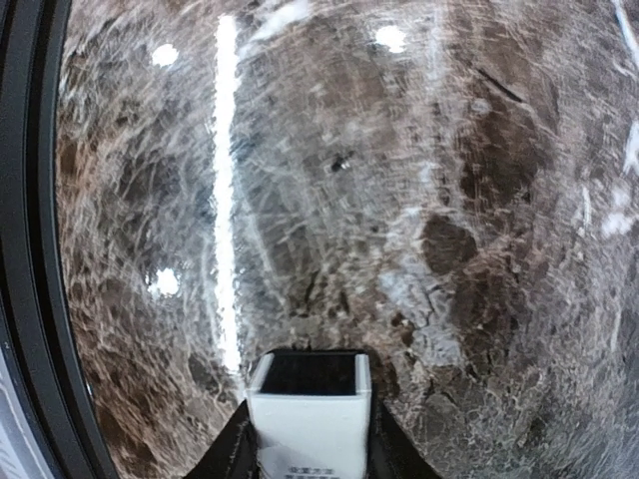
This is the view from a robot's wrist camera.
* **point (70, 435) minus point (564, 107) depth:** 39 mm
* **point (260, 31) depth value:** 84 mm
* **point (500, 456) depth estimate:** 100 mm
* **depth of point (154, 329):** 102 mm
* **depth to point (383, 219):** 90 mm
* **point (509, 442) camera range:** 99 mm
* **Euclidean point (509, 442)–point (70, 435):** 193 mm
